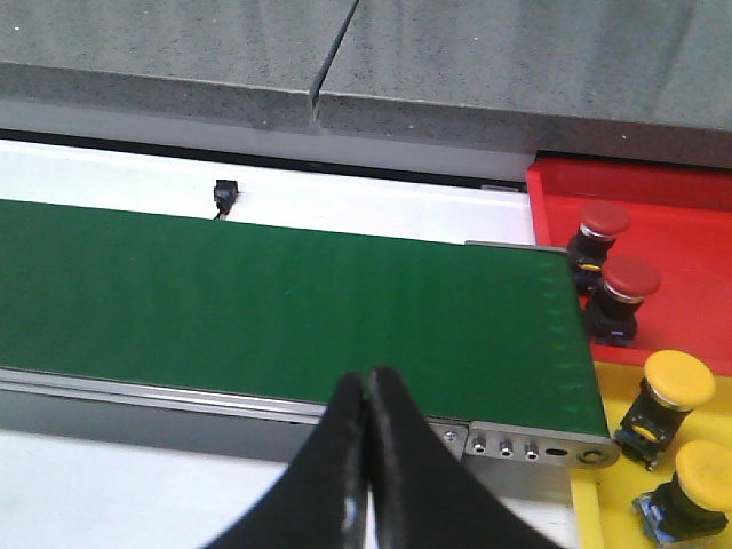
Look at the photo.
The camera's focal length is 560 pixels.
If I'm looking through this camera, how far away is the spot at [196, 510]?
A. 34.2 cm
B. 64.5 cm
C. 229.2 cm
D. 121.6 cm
A
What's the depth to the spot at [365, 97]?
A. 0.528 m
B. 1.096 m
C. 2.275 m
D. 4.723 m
A
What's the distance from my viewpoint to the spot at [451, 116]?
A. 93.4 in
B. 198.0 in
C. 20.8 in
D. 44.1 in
C
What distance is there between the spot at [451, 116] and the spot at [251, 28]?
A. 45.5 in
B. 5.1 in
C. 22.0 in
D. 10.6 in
D
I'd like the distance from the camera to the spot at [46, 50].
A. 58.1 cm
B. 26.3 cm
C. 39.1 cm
A
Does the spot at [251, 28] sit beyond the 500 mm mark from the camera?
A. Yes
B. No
A
